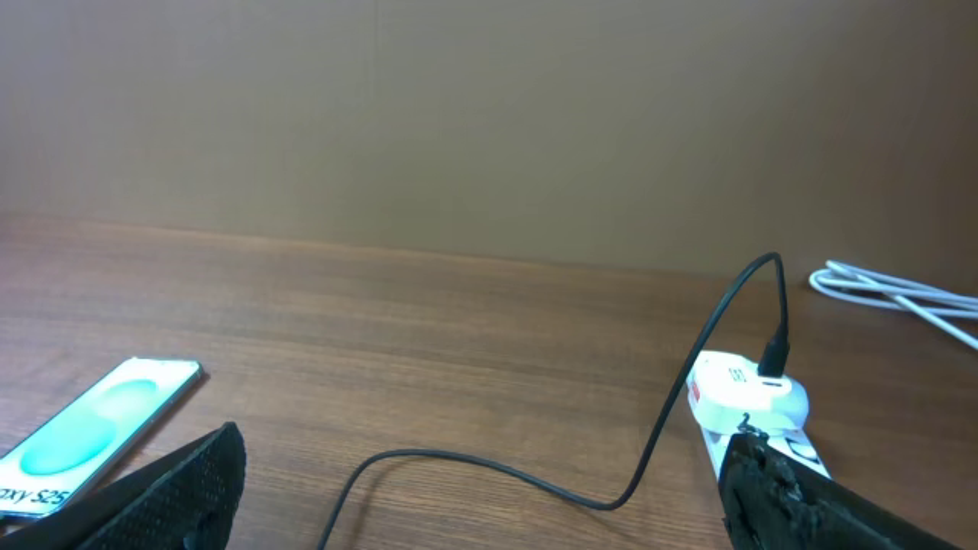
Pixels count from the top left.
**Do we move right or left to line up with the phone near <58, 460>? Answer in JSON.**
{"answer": "left"}

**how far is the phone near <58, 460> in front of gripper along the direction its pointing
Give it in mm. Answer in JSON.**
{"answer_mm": 159}

